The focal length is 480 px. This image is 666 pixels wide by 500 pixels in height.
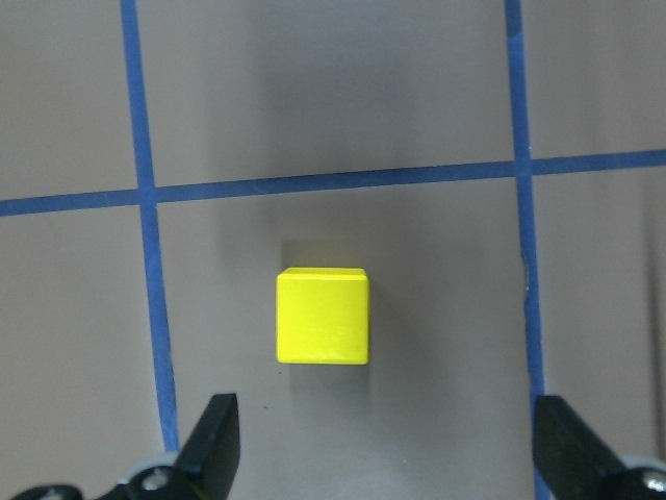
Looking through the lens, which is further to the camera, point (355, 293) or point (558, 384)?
point (558, 384)

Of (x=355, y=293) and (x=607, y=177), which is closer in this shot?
(x=355, y=293)

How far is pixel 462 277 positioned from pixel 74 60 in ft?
0.91

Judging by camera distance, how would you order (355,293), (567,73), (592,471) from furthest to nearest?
(567,73) → (355,293) → (592,471)

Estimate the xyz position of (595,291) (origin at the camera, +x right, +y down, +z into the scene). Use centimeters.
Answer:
(16.2, 2.5, 30.1)

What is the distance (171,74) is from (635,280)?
316 mm

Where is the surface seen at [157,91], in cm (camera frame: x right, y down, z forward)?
(-11.1, -10.0, 30.0)

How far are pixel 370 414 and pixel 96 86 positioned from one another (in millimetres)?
268

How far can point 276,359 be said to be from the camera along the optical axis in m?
0.30

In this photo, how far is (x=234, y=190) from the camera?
30.1 cm

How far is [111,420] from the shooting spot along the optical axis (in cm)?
30.7

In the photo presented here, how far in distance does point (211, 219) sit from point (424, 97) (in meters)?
0.15

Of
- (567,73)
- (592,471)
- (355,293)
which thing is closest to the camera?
(592,471)

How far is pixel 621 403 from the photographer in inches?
11.94

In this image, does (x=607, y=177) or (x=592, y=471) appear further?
(x=607, y=177)

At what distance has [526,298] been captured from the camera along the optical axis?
11.87 inches

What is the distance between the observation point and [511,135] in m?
0.30

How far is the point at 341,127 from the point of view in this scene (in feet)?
0.98

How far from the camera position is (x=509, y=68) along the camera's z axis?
297 millimetres

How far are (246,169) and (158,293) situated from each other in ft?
0.31

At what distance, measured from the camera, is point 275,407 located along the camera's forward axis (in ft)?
1.00

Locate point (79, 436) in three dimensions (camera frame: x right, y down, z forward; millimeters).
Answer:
(-164, 118, 308)

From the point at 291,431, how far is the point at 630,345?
0.22 meters
